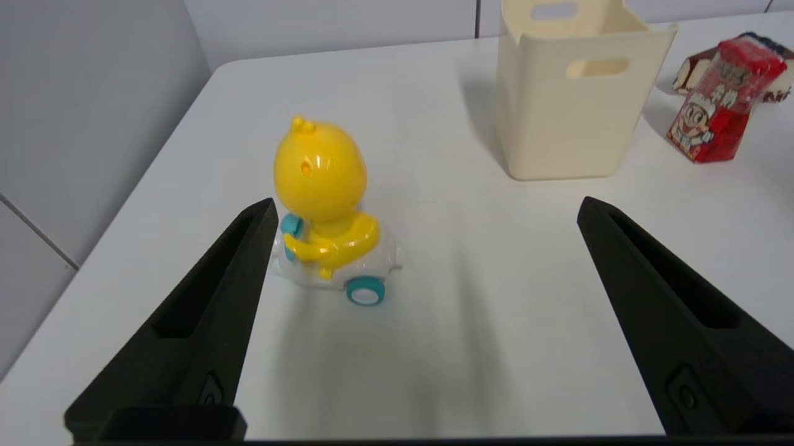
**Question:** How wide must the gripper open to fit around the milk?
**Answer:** 0.046 m

